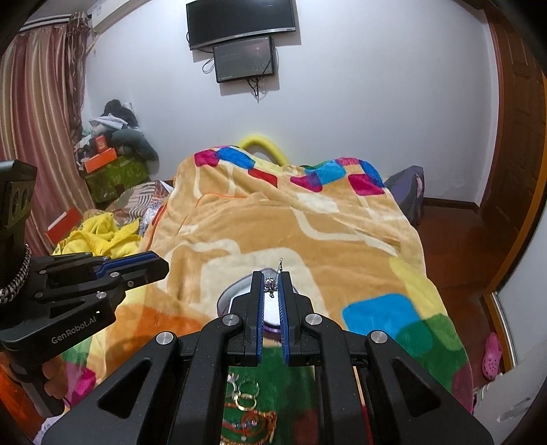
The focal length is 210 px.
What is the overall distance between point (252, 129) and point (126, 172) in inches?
42.27

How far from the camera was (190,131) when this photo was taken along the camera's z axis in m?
1.45

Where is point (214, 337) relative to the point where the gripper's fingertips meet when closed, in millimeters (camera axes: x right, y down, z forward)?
(-20, 3, -62)

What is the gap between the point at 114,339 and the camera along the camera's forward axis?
0.587 ft

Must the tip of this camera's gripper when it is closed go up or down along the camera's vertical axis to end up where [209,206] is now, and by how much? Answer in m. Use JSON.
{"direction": "up", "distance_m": 0.093}

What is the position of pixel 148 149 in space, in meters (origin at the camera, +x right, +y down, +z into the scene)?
(-0.989, -0.650, 1.496)

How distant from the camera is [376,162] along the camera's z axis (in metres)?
1.35

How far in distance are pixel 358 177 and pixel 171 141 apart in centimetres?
149.2

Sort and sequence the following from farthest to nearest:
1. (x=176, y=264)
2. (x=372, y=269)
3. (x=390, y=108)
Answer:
(x=390, y=108) → (x=176, y=264) → (x=372, y=269)

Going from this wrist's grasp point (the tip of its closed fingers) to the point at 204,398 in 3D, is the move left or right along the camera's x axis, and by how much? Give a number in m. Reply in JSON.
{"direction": "left", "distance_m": 0.018}

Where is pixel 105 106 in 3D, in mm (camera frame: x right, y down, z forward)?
(-1519, -1127, 1306)

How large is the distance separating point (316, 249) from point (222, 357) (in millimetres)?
296

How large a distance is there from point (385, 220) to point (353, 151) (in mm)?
1010

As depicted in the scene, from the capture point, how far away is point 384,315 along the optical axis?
0.720 feet

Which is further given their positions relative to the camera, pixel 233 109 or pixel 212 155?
pixel 233 109

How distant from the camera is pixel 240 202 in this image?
20.66 inches

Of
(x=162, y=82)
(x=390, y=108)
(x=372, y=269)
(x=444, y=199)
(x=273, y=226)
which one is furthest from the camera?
(x=444, y=199)

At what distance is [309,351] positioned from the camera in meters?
0.07

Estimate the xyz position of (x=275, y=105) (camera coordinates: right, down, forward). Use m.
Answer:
(0.057, -0.812, 1.263)

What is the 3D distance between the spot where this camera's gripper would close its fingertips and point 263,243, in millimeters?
229

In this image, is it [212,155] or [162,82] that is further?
[162,82]

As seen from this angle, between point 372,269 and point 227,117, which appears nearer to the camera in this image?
point 372,269

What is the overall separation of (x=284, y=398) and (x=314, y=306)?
12.7 centimetres

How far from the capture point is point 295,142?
4.570 feet

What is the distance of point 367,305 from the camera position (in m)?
0.24

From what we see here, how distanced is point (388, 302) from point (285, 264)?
0.545ft

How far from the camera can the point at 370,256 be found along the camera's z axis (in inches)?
12.34
